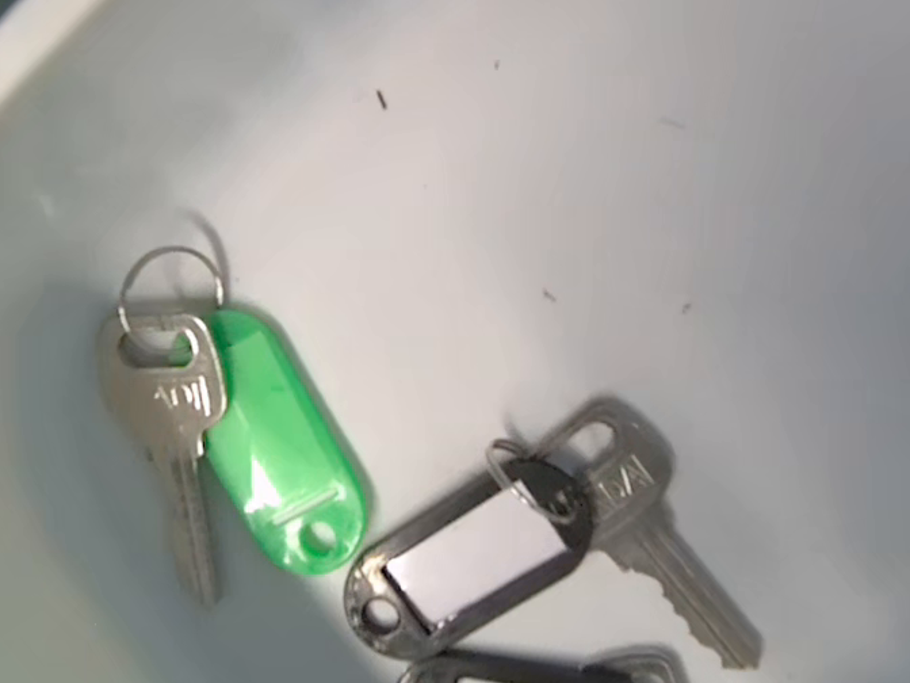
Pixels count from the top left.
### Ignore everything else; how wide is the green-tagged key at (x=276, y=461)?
2 centimetres

